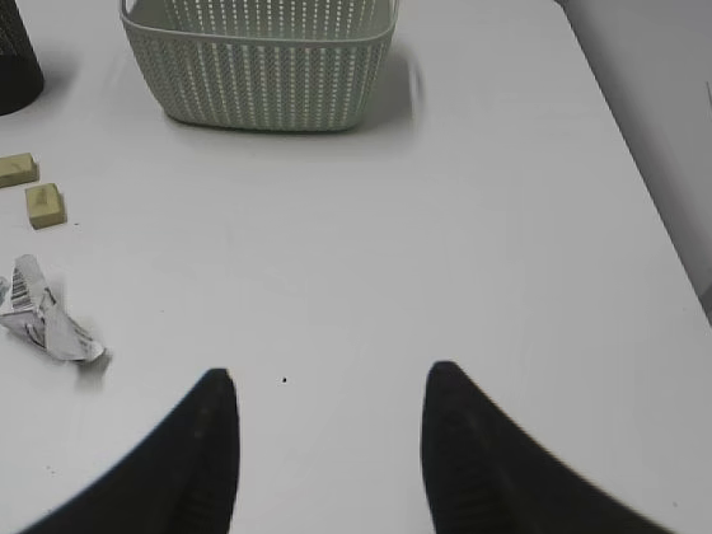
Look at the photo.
- Could you work out how far sideways the hand needs to shift to line up with the basket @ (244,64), in inches? Number only. Positive means right.
= -2.2
- What's the image-vertical offset of the basket from the gripper's line in the wrist camera, in inches? Number only. Positive means down.
= -1.1
- Say whether the paper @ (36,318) is less than 7.9 inches from the pincer tips.
= no
